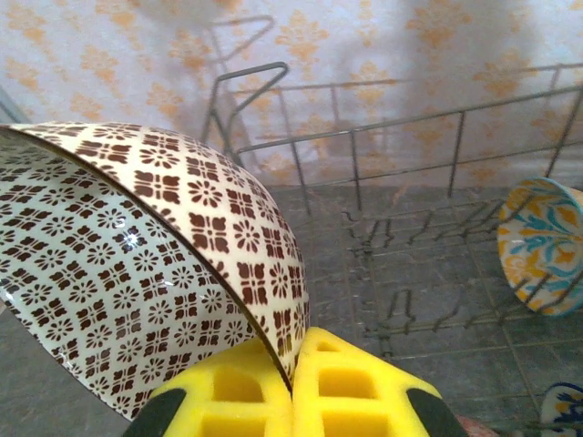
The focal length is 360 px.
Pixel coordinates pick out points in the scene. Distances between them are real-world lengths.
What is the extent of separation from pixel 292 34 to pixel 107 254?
1.116 feet

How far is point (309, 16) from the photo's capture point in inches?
14.77

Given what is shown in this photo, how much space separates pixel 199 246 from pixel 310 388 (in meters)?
0.03

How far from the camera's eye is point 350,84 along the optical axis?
42.3 cm

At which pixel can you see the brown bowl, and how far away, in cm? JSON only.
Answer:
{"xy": [138, 274], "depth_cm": 14.8}

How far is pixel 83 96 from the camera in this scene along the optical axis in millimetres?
528

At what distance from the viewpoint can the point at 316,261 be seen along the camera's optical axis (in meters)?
0.46

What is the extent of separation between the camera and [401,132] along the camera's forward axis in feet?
1.50

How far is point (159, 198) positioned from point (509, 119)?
456mm

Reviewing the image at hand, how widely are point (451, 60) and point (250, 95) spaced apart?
0.789 feet

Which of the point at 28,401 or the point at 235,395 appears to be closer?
the point at 235,395

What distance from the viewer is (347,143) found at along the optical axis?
48.7cm

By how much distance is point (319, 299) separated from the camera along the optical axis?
0.42 m

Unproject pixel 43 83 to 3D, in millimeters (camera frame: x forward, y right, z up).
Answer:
(525, -375, 197)

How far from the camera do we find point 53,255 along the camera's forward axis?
0.13 meters

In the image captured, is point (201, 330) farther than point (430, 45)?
No

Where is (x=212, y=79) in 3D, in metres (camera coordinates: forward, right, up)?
(0.458, -0.106, 0.175)

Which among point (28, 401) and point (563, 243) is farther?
point (28, 401)

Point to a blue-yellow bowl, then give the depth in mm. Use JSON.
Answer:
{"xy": [542, 247], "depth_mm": 351}
